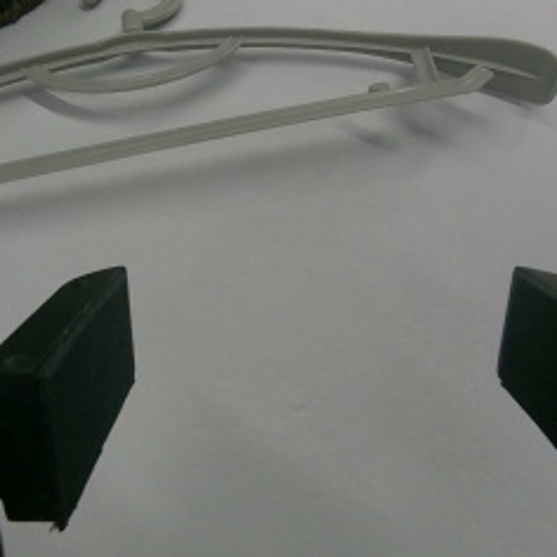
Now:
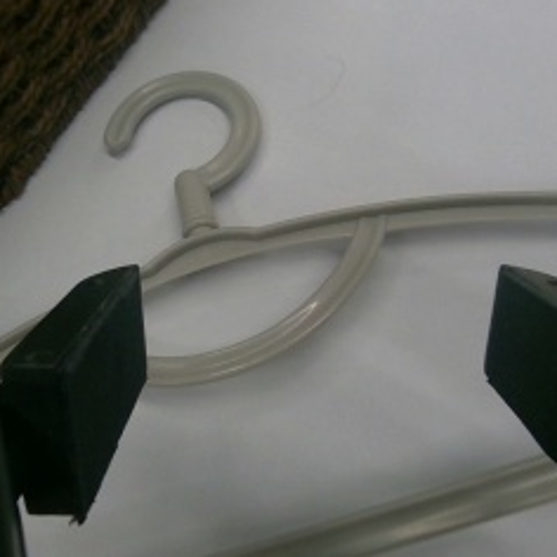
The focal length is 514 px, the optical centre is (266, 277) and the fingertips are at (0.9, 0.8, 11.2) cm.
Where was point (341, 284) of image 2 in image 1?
[209, 63]
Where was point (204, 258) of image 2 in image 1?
[133, 46]
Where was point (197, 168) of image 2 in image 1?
[138, 11]
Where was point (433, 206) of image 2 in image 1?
[269, 34]
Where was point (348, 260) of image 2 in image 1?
[215, 53]
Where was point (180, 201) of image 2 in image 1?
[124, 25]
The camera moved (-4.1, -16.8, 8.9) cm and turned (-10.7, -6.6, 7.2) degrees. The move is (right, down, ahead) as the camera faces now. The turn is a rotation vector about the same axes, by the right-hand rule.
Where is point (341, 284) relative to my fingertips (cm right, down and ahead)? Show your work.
In image 1: (209, 63)
Lens distortion: small
Corrected for the turn = (209, 63) rotated by (10.7, 6.6, -7.2) degrees = (231, -51)
Disparity in y = -51 - 284 = -335 px
Pixels from centre = -51 - 277 = -328 px
Depth = (focal length * move down - pixels from centre * move ahead) / disparity = (514 * (-16.8) - (-328) * 8.9) / (-335) = (-8635.2 - (-2919.2)) / (-335) = -5716 / (-335) = 17.1 cm
Right of the camera = (x - centre x) * depth / focal length = (341 - 266) * 17.1 / 514 = 2.5 cm
Down from the camera = (y - centre y) * depth / focal length = (284 - 277) * 17.1 / 514 = 0.2 cm
Offset = (right, down, depth) - fingertips = (2.5, 0.2, 17.1) - (0.9, 0.8, 11.2) = (1.6, -0.6, 5.9) cm
Between the fingers? no
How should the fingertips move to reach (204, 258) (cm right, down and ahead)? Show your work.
In image 1: (133, 46)
Lens distortion: small
Corrected for the turn = (133, 46) rotated by (10.7, 6.6, -7.2) degrees = (148, -55)
Disparity in y = -55 - 258 = -313 px
Pixels from centre = -55 - 277 = -332 px
Depth = (focal length * move down - pixels from centre * move ahead) / disparity = (514 * (-16.8) - (-332) * 8.9) / (-313) = (-8635.2 - (-2954.8)) / (-313) = -5680.4 / (-313) = 18.1 cm
Right of the camera = (x - centre x) * depth / focal length = (204 - 266) * 18.1 / 514 = -2.2 cm
Down from the camera = (y - centre y) * depth / focal length = (258 - 277) * 18.1 / 514 = -0.7 cm
Offset = (right, down, depth) - fingertips = (-2.2, -0.7, 18.1) - (0.9, 0.8, 11.2) = (-3.1, -1.5, 6.9) cm
Between the fingers? no
